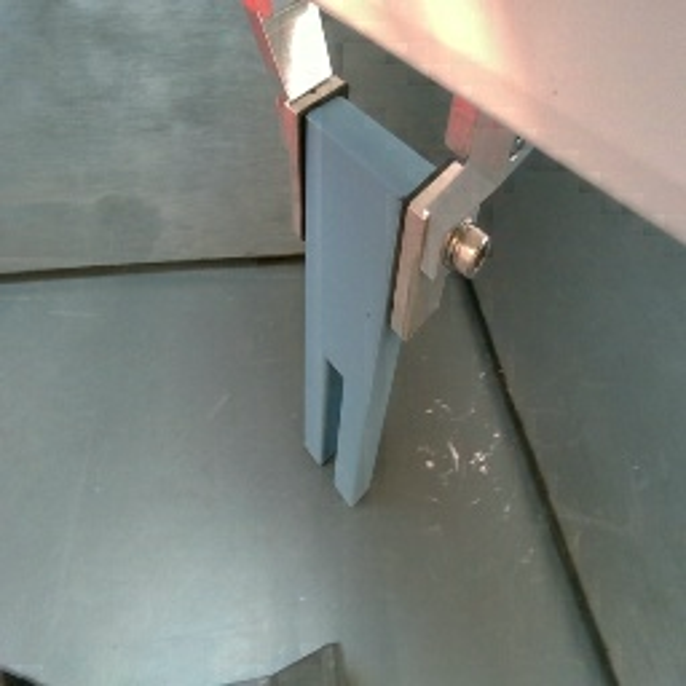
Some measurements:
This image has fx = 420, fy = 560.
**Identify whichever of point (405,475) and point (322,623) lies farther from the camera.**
Point (405,475)

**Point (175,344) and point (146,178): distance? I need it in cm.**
9.4 centimetres

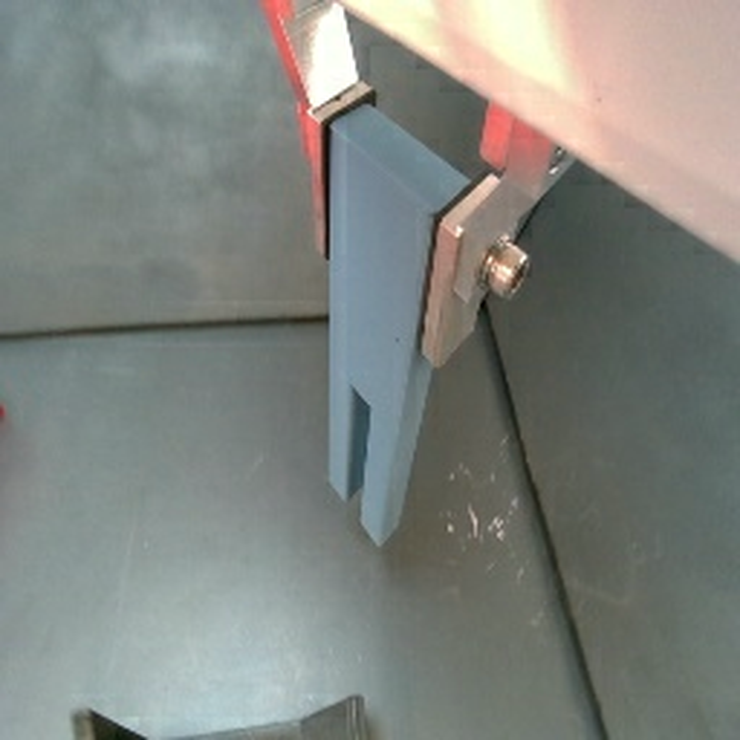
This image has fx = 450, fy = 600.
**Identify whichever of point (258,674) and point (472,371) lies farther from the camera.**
Point (472,371)

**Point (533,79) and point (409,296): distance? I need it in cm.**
6.2 centimetres

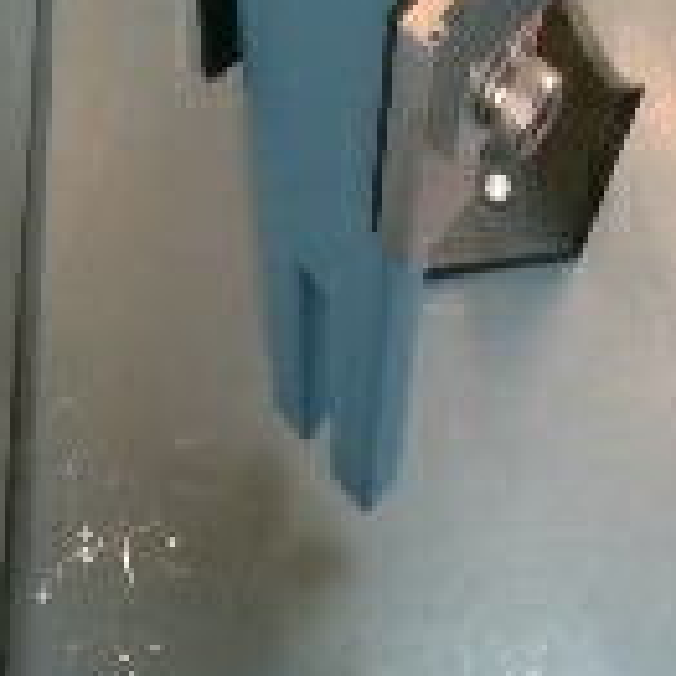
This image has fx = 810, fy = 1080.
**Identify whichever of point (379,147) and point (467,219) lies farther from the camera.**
Point (467,219)

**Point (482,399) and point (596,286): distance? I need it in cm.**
6.3 centimetres

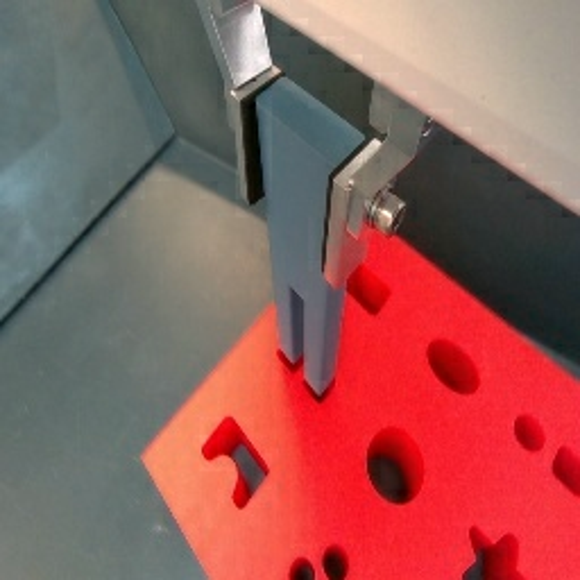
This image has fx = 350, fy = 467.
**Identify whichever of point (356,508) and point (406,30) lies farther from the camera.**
Point (356,508)

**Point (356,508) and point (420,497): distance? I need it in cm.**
3.8 centimetres

